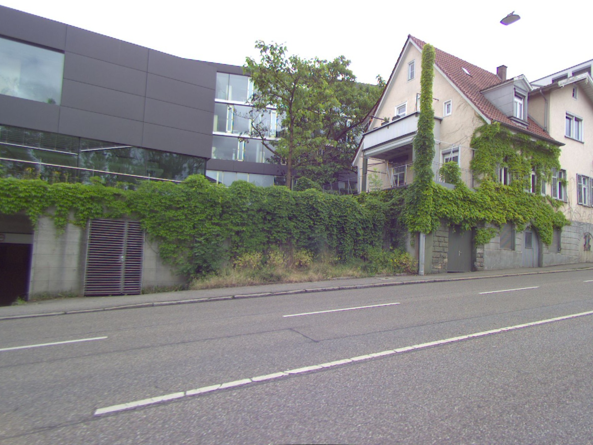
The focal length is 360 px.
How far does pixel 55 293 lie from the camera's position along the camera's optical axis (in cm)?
1057

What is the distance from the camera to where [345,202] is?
48.6ft

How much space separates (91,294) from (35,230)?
7.26 feet

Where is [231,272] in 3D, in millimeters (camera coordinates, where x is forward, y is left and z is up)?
(11877, 2077, -1541)

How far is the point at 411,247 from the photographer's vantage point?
14979 mm

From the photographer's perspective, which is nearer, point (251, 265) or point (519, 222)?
point (251, 265)

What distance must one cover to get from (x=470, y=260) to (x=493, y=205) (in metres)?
3.00

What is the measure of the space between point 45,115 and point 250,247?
376 inches

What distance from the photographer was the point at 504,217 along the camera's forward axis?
18286mm

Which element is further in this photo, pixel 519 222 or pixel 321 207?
pixel 519 222

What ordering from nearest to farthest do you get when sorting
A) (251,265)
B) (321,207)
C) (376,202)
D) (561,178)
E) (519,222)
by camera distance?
(251,265) < (321,207) < (376,202) < (519,222) < (561,178)

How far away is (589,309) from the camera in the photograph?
22.3ft

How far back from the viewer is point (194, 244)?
11879 millimetres

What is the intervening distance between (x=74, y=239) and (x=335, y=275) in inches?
321

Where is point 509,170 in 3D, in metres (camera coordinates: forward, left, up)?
(18.20, -10.98, 2.60)

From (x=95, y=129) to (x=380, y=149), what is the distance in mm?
15590

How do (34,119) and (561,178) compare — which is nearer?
(34,119)

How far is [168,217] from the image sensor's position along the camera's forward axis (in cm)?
1185

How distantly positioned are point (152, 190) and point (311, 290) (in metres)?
5.78

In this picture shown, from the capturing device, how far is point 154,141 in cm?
1649

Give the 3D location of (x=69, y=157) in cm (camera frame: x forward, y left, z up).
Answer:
(1523, 907, 248)

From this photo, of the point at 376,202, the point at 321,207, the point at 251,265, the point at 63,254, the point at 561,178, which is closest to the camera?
the point at 63,254

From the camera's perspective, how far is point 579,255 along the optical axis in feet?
70.4
